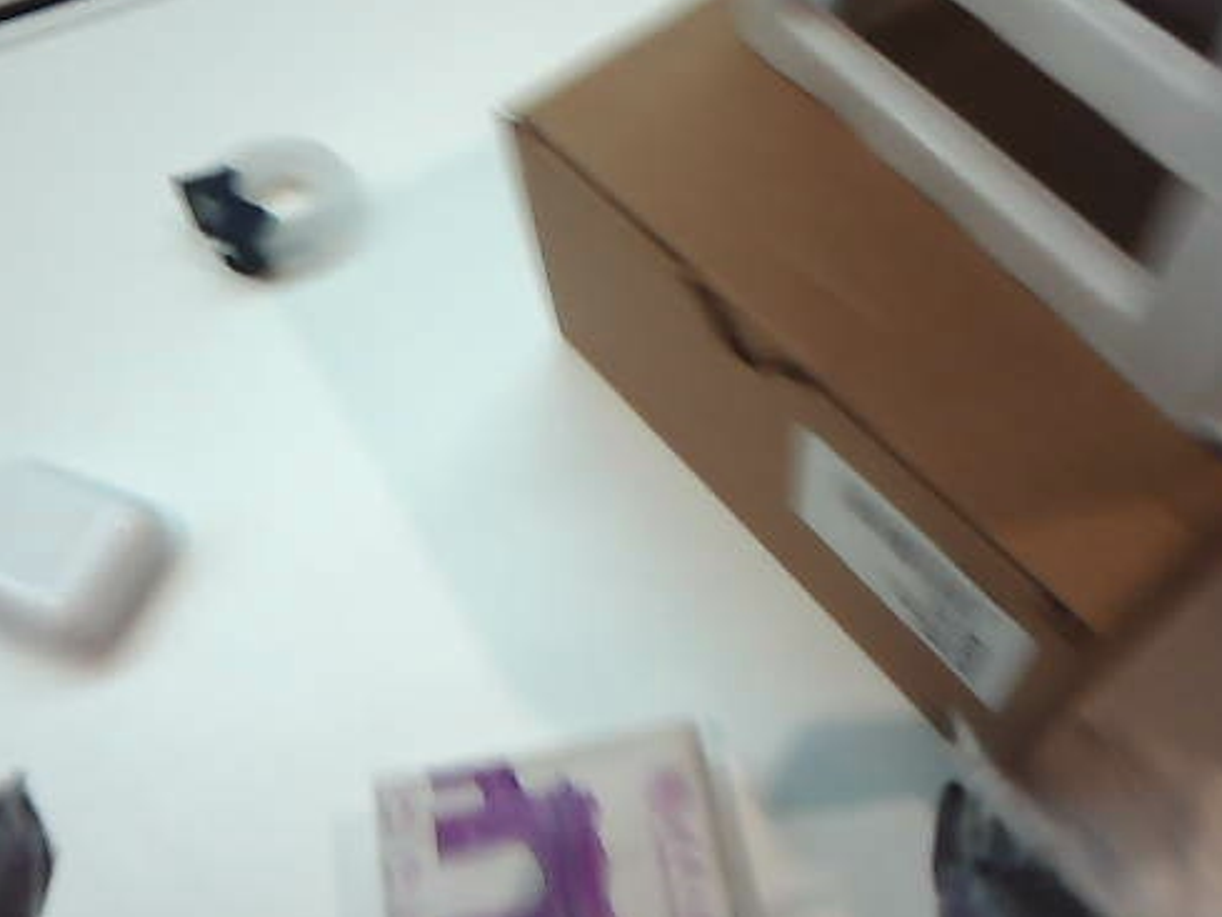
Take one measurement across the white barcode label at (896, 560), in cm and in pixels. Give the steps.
Real size ≈ 6.3 cm
Opposite edges: (795, 458), (1017, 681)
Apparent size = √((1017 - 795)² + (681 - 458)²) = 315 px
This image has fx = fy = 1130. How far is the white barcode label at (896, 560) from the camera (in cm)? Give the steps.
Distance from the camera = focal length · real size / apparent size = 1130 · 6.3 / 315 = 22.6 cm
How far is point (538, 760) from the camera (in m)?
0.279
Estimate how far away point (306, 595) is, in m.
0.310
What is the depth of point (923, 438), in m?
0.214
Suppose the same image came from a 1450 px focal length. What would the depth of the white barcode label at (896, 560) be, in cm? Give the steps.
Distance from the camera = focal length · real size / apparent size = 1450 · 6.3 / 315 = 29.0 cm
